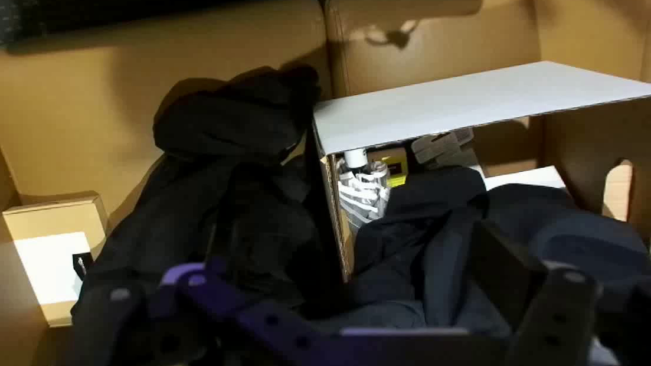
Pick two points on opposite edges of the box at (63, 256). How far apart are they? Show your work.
Physical size ~ 14.4 cm
Endpoints: (26, 272), (104, 241)
Size in pixels = sqrt((104 - 26)**2 + (272 - 241)**2) = 84 px
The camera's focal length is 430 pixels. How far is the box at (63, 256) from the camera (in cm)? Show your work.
Distance from the camera = focal length * physical size / size in pixels = 430 * 14.4 / 84 = 73.7 cm
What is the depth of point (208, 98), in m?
0.643
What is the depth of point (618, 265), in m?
0.485
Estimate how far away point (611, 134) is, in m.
0.596
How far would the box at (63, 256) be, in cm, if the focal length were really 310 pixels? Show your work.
Distance from the camera = focal length * physical size / size in pixels = 310 * 14.4 / 84 = 53.1 cm
